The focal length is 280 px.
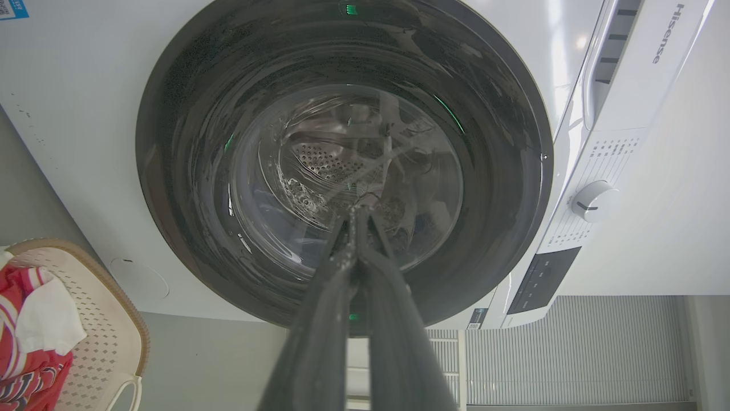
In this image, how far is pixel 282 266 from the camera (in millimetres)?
446

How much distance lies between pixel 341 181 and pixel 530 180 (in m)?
0.250

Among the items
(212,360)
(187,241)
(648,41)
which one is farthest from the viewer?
(212,360)

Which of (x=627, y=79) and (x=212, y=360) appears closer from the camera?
(x=627, y=79)

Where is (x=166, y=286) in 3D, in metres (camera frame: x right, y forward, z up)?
(-0.380, 0.525, -0.174)

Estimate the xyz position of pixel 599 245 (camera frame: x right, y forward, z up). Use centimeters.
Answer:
(40.8, 47.2, -8.6)

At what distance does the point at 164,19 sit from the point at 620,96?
0.523 m

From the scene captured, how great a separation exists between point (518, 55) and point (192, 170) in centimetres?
39.0

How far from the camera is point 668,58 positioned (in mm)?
298

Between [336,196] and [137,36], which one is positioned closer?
[137,36]

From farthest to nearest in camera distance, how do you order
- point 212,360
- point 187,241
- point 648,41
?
point 212,360 > point 187,241 > point 648,41

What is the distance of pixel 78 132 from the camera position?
14.52 inches

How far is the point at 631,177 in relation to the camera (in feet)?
1.312

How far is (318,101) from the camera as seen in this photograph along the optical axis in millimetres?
337

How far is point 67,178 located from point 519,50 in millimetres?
649

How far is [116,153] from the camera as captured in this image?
0.380m

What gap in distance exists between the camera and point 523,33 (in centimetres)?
27.5

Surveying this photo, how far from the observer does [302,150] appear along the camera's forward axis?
0.405 metres

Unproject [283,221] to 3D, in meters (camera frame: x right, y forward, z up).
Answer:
(-0.132, 0.456, -0.041)

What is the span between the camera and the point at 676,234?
0.459 m

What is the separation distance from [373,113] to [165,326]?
759 millimetres

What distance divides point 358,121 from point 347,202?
13.3 centimetres
